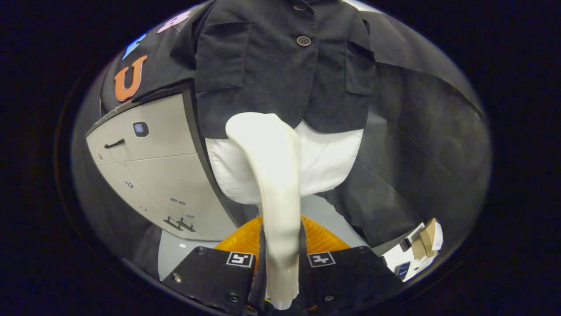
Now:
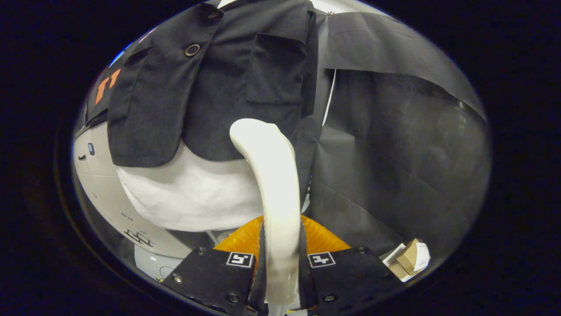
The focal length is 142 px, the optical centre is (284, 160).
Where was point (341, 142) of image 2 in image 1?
[376, 124]
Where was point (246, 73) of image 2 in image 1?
[344, 70]
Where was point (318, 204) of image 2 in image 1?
[353, 179]
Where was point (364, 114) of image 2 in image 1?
[396, 103]
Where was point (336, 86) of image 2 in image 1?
hidden
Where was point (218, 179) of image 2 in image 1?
[318, 148]
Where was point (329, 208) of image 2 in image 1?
[362, 184]
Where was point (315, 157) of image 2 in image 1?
hidden
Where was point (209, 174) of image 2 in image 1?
[312, 144]
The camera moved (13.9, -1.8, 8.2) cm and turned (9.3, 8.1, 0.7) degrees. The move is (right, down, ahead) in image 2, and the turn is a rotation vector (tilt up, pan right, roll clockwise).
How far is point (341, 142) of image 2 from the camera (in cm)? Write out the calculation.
In image 1: (376, 124)
Lens distortion: too large to triangulate
Estimated depth ≈ 72.7 cm
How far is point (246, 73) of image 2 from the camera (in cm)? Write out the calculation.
In image 1: (344, 70)
Lens distortion: too large to triangulate
Estimated depth ≈ 16.5 cm
